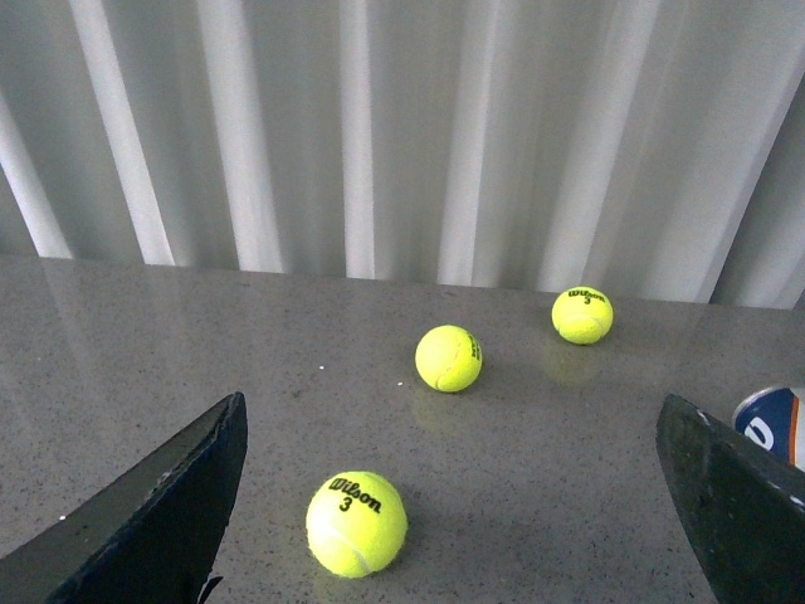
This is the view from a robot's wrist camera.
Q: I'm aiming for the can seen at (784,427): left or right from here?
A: Right, no doubt.
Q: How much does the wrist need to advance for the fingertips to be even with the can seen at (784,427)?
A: It's 16.9 centimeters.
